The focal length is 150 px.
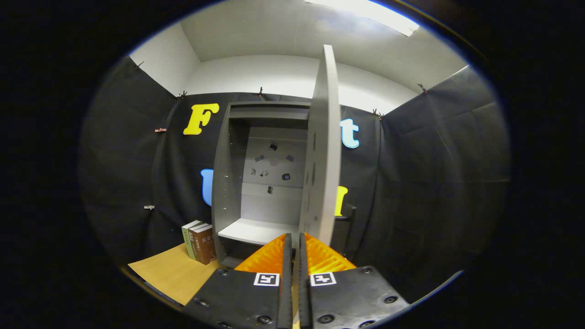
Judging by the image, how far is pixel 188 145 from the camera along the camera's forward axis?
0.842m

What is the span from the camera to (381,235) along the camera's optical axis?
832 mm

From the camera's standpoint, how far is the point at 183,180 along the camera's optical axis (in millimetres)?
823

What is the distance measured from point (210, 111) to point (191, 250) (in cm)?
101.2

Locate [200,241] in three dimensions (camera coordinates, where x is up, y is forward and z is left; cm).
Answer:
(-35.9, 49.1, 42.7)

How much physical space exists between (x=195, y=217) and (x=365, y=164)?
1.237 m

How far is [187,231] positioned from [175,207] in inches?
18.86

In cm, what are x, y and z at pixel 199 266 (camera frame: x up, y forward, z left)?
(-54.9, 46.6, 48.4)

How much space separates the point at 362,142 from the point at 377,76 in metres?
0.995

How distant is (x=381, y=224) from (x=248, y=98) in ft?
4.439

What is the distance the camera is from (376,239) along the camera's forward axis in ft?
2.733

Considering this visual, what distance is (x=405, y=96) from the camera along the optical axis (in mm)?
1094

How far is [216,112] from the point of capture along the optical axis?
87.0 centimetres

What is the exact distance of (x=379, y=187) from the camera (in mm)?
917

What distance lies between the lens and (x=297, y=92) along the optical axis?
972 mm

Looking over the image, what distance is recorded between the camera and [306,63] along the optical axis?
1.012 meters

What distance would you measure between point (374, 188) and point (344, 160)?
318 millimetres

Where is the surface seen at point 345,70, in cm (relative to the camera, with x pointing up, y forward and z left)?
(106.7, 103.9, -45.2)
